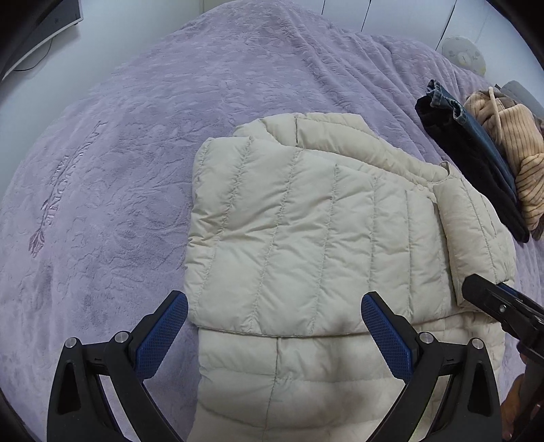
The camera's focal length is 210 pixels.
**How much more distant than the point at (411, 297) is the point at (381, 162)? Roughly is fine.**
6 centimeters.

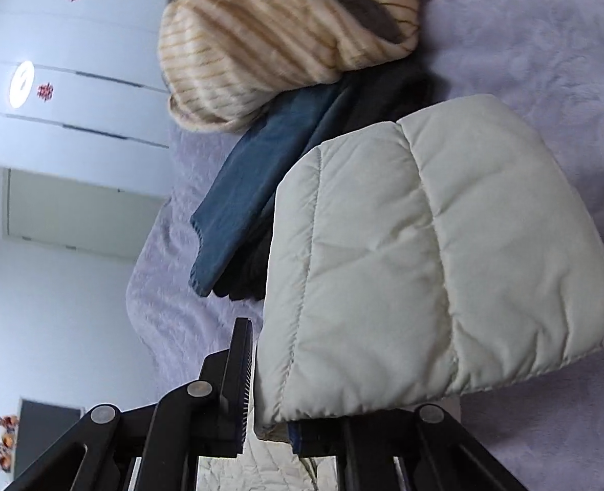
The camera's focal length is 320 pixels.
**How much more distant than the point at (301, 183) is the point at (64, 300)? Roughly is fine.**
165 centimeters.

